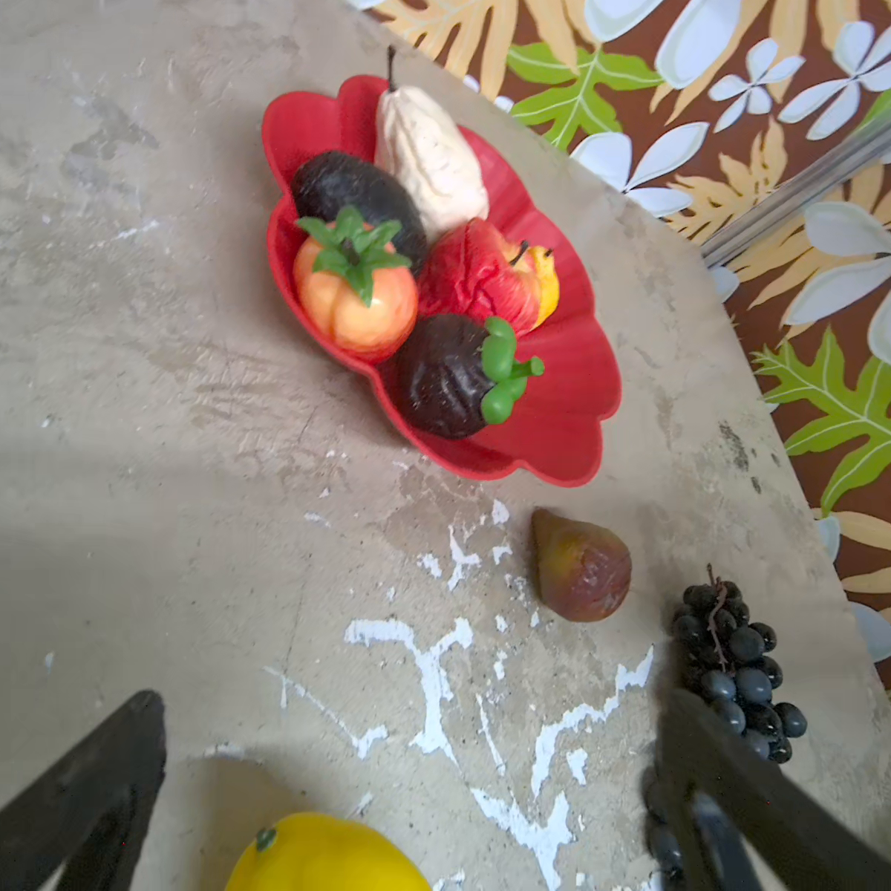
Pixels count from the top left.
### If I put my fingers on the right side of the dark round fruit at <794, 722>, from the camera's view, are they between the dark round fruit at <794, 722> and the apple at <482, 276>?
no

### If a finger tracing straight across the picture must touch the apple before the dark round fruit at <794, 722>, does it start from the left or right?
left

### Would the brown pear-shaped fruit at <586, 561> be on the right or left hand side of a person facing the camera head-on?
left

